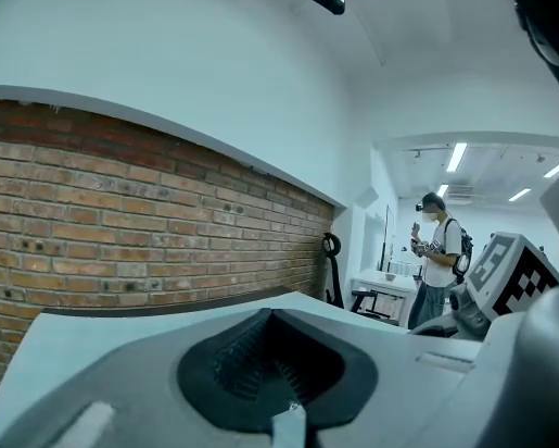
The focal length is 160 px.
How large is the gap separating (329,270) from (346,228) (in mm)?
429

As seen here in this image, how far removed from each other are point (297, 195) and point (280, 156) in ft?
1.241

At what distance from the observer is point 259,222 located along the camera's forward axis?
34.63 inches

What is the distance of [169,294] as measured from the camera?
1.765 ft

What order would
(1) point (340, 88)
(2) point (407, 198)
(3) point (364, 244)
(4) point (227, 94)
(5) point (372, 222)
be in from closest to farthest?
(4) point (227, 94) < (1) point (340, 88) < (3) point (364, 244) < (5) point (372, 222) < (2) point (407, 198)

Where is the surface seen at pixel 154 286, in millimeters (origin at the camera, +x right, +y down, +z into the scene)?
(-470, 235, 497)

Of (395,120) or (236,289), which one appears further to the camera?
(395,120)

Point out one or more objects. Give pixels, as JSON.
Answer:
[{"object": "person", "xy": [439, 263]}]

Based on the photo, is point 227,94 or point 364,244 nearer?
point 227,94

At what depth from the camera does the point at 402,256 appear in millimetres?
4668

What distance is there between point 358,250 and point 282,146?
4.326 ft

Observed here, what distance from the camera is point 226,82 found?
535 mm

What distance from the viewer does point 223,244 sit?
0.720 metres

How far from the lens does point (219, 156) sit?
683 mm

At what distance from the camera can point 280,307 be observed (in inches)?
28.38

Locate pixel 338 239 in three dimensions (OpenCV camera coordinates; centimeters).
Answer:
(40.5, 10.7, 110.1)

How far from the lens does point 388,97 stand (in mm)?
1311

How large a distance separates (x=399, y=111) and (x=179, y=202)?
198.7 centimetres
